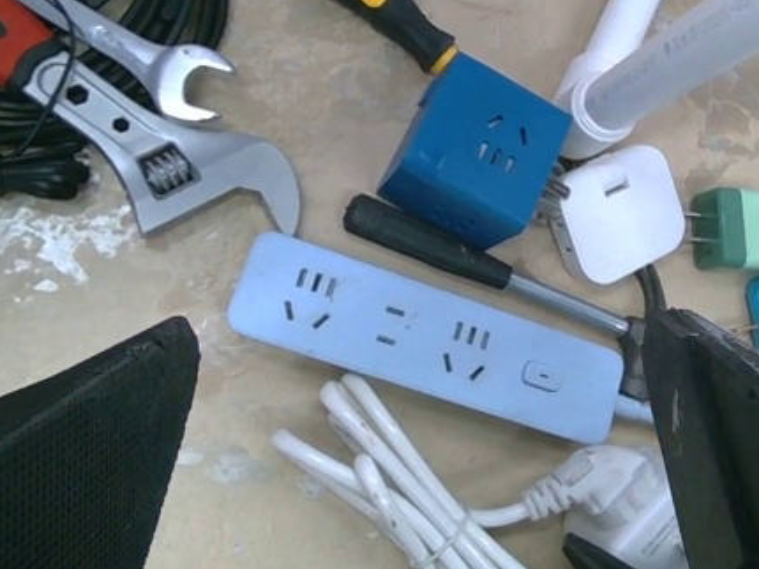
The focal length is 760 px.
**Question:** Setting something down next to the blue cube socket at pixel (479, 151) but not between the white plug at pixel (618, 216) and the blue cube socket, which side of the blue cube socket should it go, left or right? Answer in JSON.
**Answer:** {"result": "left"}

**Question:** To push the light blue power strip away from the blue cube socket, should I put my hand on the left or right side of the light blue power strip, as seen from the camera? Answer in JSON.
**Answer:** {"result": "right"}

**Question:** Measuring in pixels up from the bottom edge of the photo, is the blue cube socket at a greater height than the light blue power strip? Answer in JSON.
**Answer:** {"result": "yes"}

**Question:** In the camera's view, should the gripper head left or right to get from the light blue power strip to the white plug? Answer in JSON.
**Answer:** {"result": "right"}

